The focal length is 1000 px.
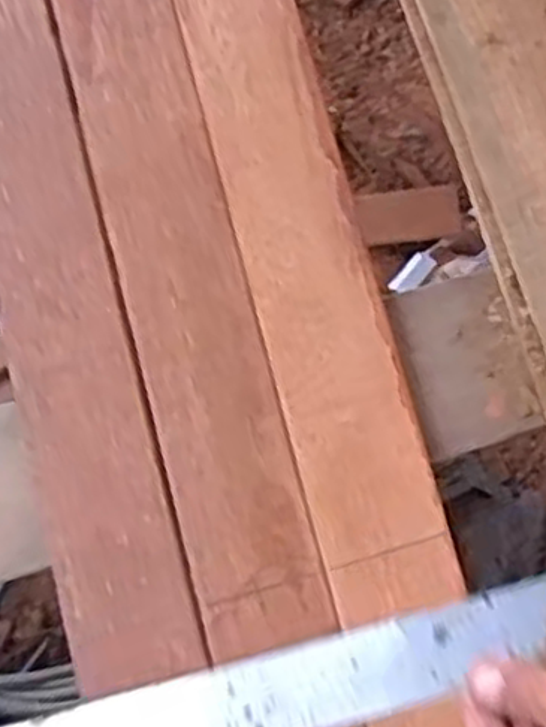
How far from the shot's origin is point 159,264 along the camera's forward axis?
1.729ft

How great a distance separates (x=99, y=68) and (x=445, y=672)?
356 mm

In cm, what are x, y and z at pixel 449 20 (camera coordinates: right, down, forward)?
(9.3, -18.1, 50.2)

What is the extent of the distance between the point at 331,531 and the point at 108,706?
5.18 inches

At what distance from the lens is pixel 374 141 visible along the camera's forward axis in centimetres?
127.5

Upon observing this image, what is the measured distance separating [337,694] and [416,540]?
83mm

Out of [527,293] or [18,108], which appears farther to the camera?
[18,108]

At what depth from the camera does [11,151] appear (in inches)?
21.11

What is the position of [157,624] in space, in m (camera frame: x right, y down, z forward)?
(-0.056, 0.128, 0.522)

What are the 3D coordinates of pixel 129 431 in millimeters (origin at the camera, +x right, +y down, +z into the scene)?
(-74, 34, 534)

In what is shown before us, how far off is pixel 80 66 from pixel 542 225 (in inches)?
10.50

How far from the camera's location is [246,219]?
0.527m

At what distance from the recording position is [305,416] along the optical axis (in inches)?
20.46

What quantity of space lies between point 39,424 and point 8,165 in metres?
0.139

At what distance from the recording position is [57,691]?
1.263m

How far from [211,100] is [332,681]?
29.7cm

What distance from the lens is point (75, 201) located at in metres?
0.535

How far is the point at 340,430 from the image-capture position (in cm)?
51.8

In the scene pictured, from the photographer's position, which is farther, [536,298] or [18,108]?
[18,108]

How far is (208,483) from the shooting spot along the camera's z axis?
0.527 m
